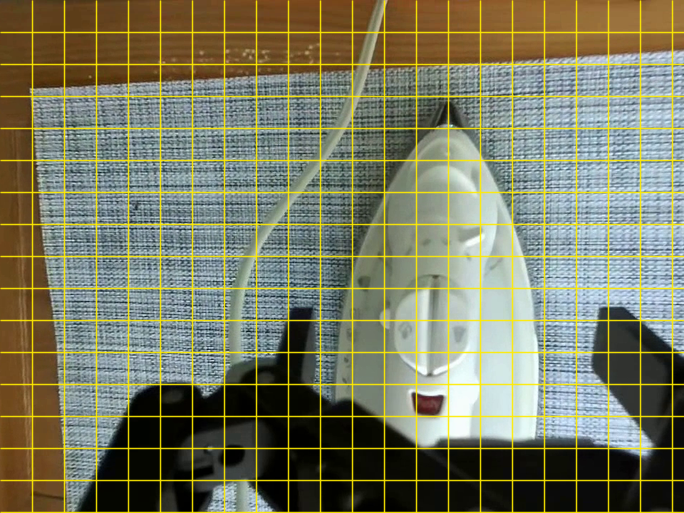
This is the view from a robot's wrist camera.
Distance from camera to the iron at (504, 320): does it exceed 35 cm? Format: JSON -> {"value": false}
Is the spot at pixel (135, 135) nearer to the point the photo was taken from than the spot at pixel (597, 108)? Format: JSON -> {"value": false}
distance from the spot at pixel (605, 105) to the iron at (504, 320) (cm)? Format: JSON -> {"value_cm": 12.2}
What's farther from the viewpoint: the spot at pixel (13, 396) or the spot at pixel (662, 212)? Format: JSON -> {"value": "spot at pixel (13, 396)"}
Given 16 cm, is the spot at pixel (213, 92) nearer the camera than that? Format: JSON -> {"value": false}
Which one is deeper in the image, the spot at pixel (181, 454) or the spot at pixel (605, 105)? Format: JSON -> {"value": "spot at pixel (605, 105)"}
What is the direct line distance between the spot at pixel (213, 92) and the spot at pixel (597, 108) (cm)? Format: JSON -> {"value_cm": 21.7}
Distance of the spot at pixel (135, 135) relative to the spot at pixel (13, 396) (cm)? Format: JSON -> {"value_cm": 20.9}
